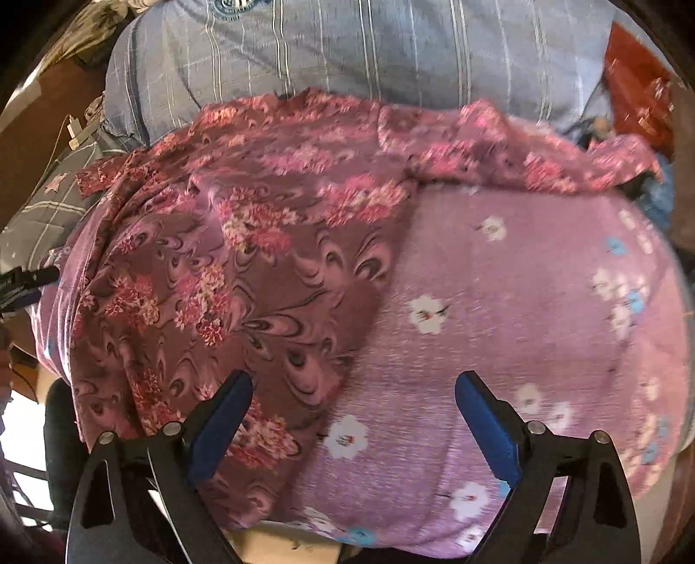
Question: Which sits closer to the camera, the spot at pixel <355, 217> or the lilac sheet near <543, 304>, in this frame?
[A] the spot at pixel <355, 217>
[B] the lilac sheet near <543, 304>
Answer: [B] the lilac sheet near <543, 304>

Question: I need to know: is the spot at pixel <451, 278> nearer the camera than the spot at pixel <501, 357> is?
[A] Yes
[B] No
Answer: [B] No

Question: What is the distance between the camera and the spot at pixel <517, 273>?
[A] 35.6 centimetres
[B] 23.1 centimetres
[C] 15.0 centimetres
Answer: [C] 15.0 centimetres

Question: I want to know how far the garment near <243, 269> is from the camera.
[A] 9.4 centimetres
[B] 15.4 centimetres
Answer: [B] 15.4 centimetres

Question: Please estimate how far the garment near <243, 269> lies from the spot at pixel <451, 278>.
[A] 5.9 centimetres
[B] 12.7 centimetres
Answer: [B] 12.7 centimetres

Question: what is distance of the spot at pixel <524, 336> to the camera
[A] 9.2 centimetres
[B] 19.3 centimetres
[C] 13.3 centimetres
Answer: [C] 13.3 centimetres

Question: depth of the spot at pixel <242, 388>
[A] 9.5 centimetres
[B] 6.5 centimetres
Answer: [A] 9.5 centimetres

